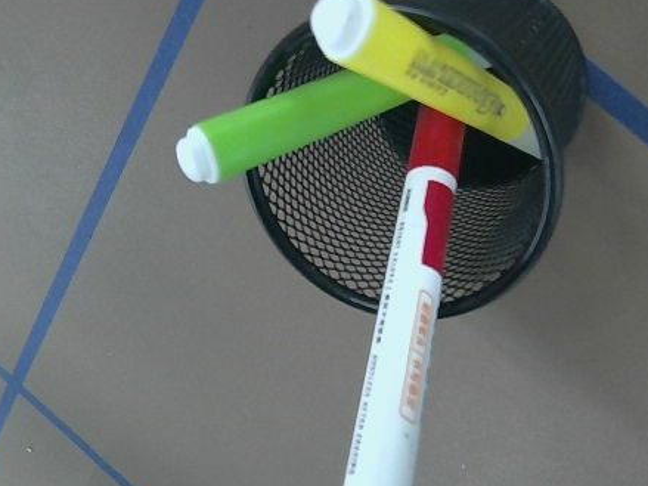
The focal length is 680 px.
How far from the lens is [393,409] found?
16.2cm

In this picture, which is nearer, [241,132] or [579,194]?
[241,132]

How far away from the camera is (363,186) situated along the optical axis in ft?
0.834

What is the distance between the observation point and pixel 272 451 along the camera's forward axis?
40.2 centimetres

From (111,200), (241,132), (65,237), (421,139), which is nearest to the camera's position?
(241,132)

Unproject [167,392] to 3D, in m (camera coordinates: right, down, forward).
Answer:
(-0.095, 0.090, 0.418)

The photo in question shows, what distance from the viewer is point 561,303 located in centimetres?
28.5

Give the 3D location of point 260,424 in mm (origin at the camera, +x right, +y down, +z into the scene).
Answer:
(-36, 104, 395)

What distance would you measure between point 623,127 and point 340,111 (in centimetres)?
12.4

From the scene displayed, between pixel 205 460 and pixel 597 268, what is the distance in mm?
272

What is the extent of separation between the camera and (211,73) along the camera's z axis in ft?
1.001

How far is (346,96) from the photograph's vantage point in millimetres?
175

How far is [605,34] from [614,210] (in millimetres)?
65

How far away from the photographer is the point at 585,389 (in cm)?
29.8

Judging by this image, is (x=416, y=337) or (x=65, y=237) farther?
(x=65, y=237)

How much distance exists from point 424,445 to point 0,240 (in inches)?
11.02

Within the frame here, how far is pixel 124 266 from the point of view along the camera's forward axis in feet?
1.264

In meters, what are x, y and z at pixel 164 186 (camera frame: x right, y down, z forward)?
(-0.081, -0.029, 0.347)

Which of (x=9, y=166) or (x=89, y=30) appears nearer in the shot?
(x=89, y=30)

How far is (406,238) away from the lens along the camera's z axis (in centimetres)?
18.1

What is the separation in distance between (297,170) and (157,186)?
5.38 inches

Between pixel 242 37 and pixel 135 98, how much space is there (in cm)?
7.1

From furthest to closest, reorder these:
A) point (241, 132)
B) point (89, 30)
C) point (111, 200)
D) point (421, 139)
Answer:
point (111, 200), point (89, 30), point (421, 139), point (241, 132)
